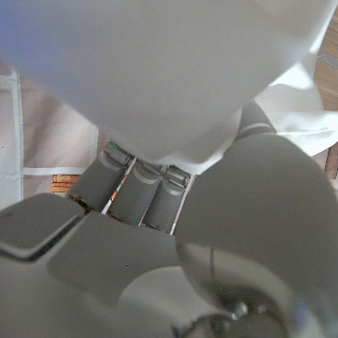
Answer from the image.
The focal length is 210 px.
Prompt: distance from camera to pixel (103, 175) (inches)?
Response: Estimated at 3.9 in.

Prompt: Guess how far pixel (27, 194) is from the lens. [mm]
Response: It's 557 mm away.

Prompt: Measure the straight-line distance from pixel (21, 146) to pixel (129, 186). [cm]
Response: I'd say 55.8 cm.

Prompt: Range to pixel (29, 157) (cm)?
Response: 54.5 cm.

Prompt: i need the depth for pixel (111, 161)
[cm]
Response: Looks like 10.4 cm.

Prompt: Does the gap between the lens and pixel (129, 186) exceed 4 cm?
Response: yes

